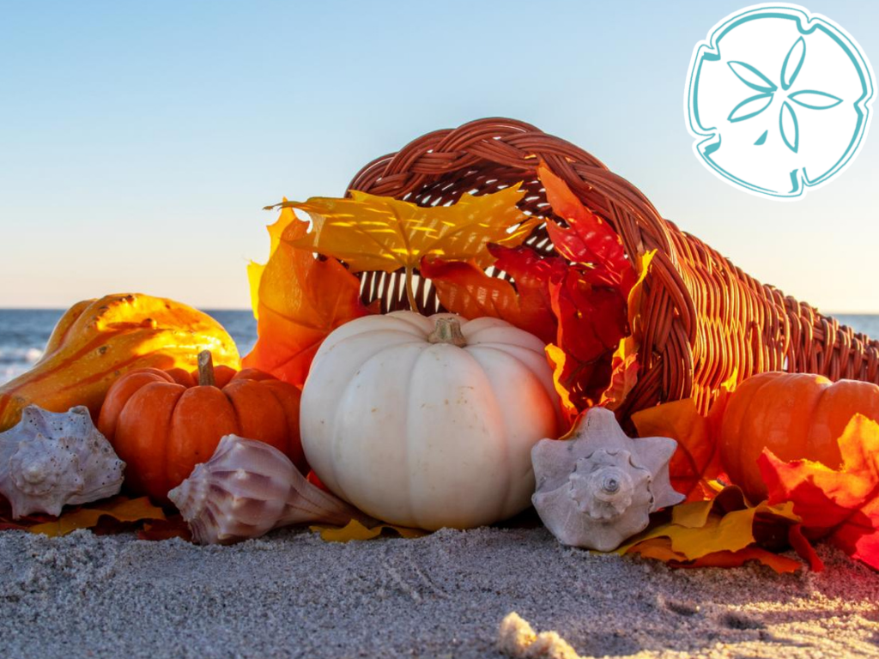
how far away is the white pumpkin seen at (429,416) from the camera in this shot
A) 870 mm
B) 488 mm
B) 488 mm
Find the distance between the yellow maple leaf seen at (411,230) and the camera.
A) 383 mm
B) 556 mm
B) 556 mm
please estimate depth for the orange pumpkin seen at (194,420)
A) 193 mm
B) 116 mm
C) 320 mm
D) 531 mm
D) 531 mm
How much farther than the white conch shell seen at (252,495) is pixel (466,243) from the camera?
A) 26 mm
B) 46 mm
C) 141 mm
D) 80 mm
D) 80 mm
